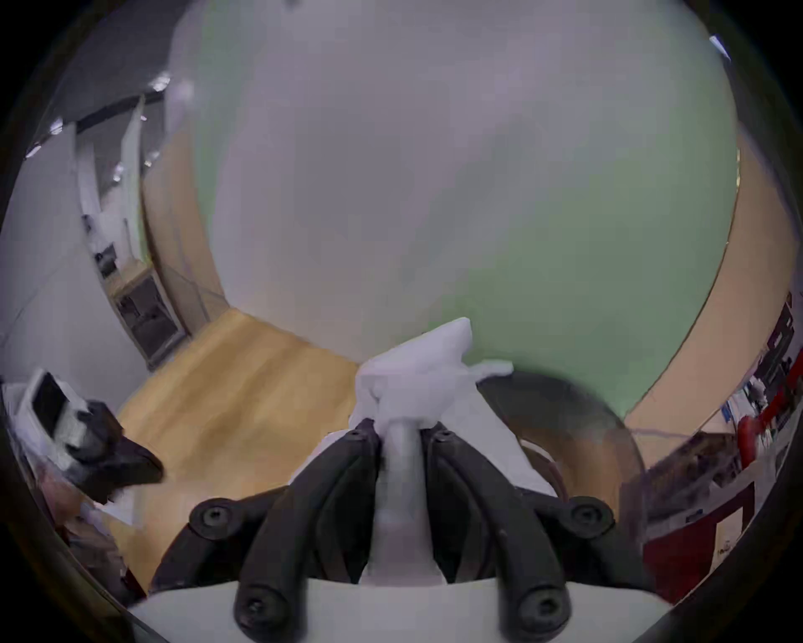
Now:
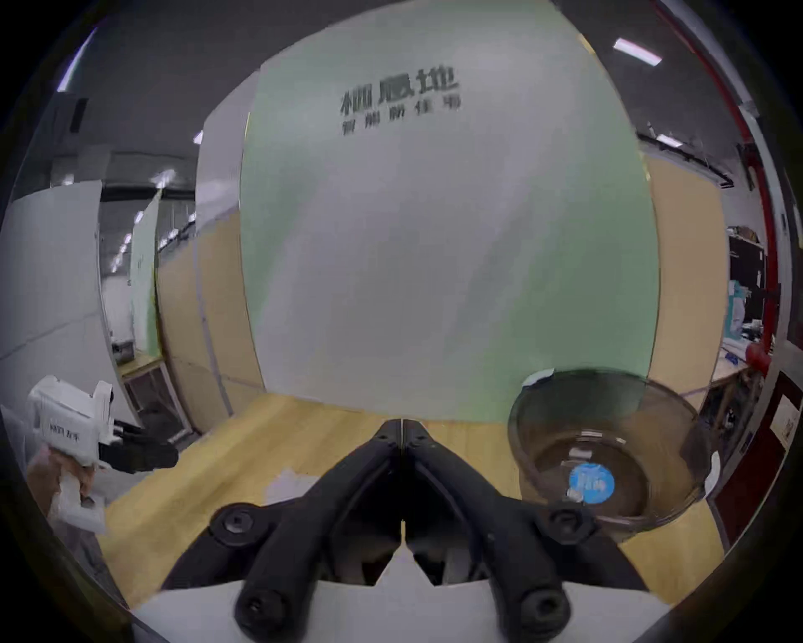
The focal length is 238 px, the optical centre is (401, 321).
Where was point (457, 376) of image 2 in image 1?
[398, 332]
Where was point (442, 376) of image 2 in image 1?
[381, 328]
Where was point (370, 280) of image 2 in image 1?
[306, 202]
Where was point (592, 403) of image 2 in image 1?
[548, 415]
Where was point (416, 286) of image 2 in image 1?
[356, 216]
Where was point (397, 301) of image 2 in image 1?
[335, 231]
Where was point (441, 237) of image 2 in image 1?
[395, 153]
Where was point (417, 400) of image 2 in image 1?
[355, 344]
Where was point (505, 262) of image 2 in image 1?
[481, 206]
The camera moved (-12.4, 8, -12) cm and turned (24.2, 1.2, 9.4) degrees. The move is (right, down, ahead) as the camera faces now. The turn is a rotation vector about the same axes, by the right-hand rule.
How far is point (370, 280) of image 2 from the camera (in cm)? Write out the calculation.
Same point in image 1: (306, 202)
Lens distortion: too large to triangulate
Depth ≈ 53.3 cm
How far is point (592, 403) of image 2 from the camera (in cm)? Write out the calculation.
Same point in image 1: (548, 415)
Lens distortion: too large to triangulate
Depth ≈ 39.4 cm
